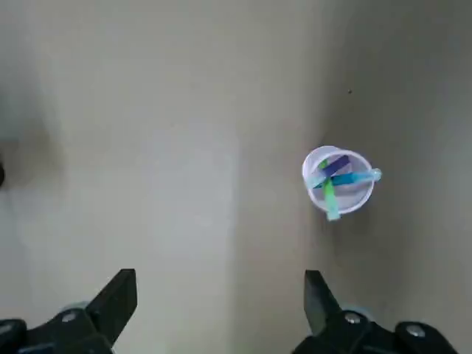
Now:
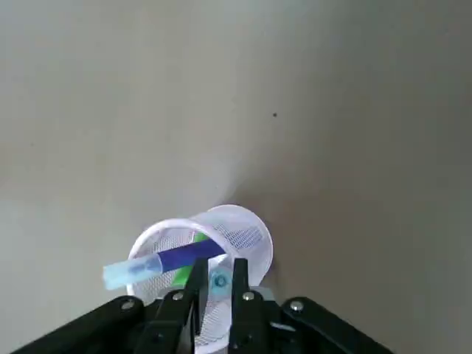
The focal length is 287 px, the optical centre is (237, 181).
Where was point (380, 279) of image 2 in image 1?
[408, 172]
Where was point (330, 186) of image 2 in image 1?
[383, 128]
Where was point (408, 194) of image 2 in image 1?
[422, 128]
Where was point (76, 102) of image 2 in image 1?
[211, 92]
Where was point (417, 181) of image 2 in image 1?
[426, 121]
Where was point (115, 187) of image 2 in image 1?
[247, 146]
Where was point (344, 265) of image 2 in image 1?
[391, 168]
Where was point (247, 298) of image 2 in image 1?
on the gripper
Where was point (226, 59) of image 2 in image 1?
[321, 60]
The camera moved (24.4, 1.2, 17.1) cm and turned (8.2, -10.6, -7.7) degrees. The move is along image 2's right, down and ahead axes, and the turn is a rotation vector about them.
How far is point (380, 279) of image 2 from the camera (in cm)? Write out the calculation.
Same point in image 1: (408, 172)
Lens distortion: small
Corrected for the turn = (408, 172) rotated by (-8.2, 10.6, 7.7) degrees = (489, 246)
Disparity in x = 489 - 380 = 109 px
Pixels from centre = 489 - 237 = 252 px
Depth = (focal length · move right - pixels from centre · move ahead) / disparity = (287 · 24.4 - 252 · 17.1) / 109 = (7002.8 - 4309.2) / 109 = 2693.6 / 109 = 24.7 cm
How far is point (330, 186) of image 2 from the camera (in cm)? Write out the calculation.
Same point in image 1: (383, 128)
Lens distortion: small
Corrected for the turn = (383, 128) rotated by (-8.2, 10.6, 7.7) degrees = (459, 192)
Disparity in x = 459 - 330 = 129 px
Pixels from centre = 459 - 237 = 222 px
Depth = (focal length · move right - pixels from centre · move ahead) / disparity = (287 · 24.4 - 222 · 17.1) / 129 = (7002.8 - 3796.2) / 129 = 3206.6 / 129 = 24.9 cm
